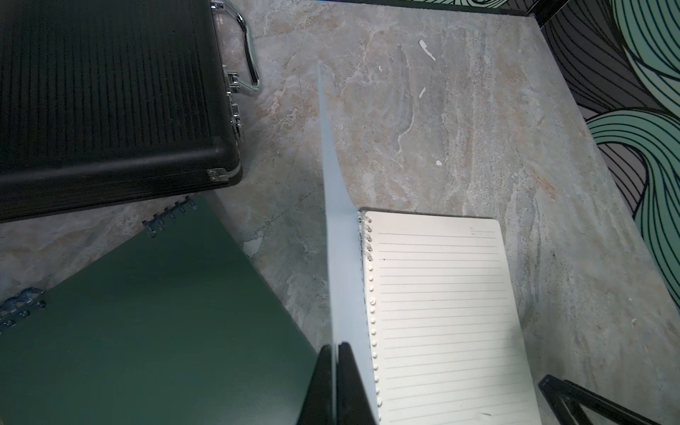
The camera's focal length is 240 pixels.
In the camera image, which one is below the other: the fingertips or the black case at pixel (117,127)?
The fingertips
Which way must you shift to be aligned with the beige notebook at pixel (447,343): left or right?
Right
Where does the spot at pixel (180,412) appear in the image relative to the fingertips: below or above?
Below
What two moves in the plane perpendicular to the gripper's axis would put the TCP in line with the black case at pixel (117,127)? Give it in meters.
Left 0.160 meters, up 0.063 meters
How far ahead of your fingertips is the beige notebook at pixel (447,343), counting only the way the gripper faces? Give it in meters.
~0.100 meters
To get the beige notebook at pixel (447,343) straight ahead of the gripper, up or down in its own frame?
Down
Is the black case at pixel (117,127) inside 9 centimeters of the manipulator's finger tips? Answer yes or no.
No
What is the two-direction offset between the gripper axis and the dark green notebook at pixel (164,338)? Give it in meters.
Left 0.140 meters, down 0.083 meters
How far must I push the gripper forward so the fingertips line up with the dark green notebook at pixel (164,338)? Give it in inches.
~2.7 inches
